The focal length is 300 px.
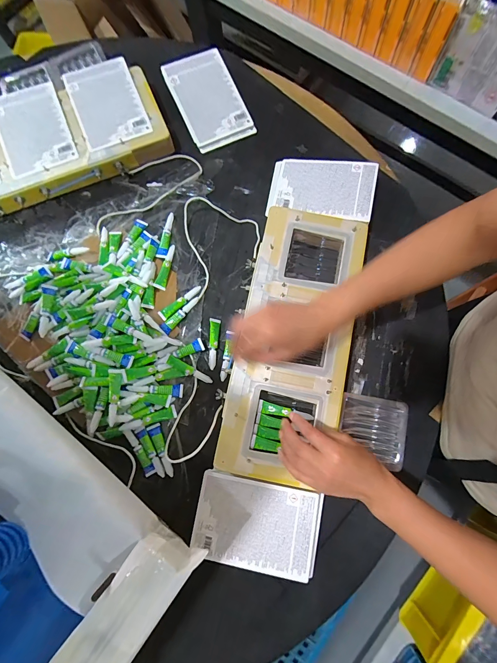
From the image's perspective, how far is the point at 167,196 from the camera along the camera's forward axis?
56.0 centimetres

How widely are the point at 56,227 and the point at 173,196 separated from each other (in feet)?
0.706

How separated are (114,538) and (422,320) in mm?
521

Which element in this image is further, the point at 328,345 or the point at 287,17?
the point at 287,17

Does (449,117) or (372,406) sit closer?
(372,406)

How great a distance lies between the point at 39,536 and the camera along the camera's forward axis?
0.283m

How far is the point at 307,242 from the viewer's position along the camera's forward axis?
0.504 m

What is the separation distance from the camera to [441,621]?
0.461 m

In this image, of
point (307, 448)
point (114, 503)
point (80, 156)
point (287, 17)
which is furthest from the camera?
point (287, 17)

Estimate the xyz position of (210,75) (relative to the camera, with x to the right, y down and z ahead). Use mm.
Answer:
(-68, -479, 603)

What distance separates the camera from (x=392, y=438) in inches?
17.07

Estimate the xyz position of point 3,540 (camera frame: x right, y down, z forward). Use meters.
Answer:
(-0.228, 0.198, 0.279)

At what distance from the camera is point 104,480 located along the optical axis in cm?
32.2

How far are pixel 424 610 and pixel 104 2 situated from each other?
2.069 metres

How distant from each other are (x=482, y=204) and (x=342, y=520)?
0.447 m

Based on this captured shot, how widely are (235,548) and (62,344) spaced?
0.403m

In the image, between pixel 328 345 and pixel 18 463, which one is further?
pixel 328 345

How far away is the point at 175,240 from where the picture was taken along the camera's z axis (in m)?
0.547

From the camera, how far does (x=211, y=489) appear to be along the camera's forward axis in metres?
0.423

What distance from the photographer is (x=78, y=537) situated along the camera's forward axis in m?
0.283

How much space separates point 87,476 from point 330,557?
355 millimetres

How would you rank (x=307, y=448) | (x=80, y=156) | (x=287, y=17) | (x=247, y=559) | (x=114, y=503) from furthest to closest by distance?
1. (x=287, y=17)
2. (x=80, y=156)
3. (x=247, y=559)
4. (x=307, y=448)
5. (x=114, y=503)

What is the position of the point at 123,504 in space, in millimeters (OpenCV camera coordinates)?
(-131, 185, 310)
